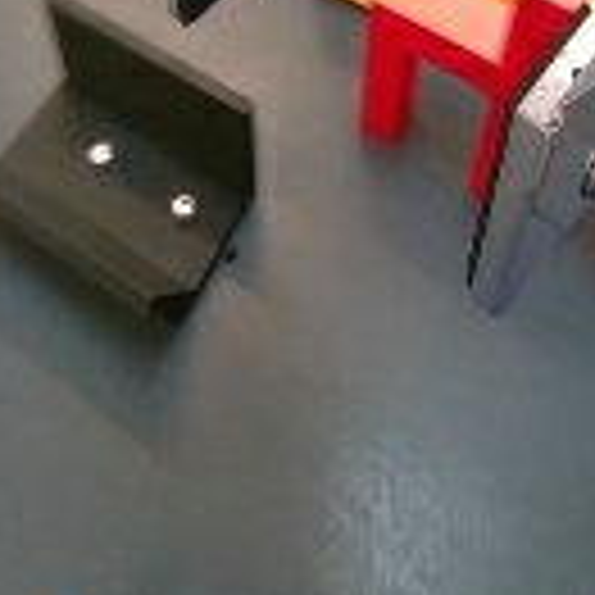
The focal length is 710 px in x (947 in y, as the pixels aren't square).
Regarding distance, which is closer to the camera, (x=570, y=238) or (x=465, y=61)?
(x=465, y=61)

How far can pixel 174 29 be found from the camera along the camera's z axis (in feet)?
1.336

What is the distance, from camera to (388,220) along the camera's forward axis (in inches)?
13.98

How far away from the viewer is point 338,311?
0.334m

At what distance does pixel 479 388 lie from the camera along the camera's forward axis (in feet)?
1.046

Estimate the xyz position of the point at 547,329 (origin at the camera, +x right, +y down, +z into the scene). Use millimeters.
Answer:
(117, 11, 331)

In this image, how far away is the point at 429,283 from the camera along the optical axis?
0.341 m

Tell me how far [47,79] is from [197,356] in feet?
0.526

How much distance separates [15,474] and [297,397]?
12.2 centimetres

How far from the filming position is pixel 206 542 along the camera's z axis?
11.41 inches

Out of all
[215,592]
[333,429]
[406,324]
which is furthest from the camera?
[406,324]

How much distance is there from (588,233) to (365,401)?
13.5 centimetres

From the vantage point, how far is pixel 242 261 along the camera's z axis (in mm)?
344

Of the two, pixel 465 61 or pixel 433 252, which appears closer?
pixel 465 61

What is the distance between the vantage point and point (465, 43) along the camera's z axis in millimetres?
310

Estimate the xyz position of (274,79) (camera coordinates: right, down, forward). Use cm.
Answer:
(-1.3, -9.1, 39.2)

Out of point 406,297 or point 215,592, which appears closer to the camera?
point 215,592

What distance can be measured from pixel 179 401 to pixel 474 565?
134 mm

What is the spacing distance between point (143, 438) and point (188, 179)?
0.103m

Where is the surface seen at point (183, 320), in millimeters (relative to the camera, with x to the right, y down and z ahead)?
(-53, 8, 331)

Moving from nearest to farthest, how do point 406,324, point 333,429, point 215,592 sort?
1. point 215,592
2. point 333,429
3. point 406,324

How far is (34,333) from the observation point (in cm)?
32.7

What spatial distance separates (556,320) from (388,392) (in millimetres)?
86
